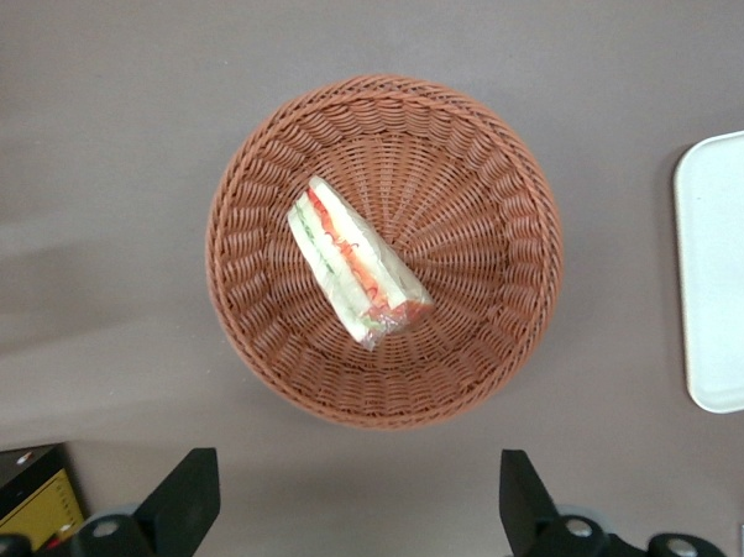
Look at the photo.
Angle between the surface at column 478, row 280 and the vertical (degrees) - 86 deg
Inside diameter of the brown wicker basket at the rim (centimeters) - 27.3 centimeters
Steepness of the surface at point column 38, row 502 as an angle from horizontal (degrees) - 89 deg
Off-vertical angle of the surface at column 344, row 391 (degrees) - 33 deg
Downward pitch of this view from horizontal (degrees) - 78 deg
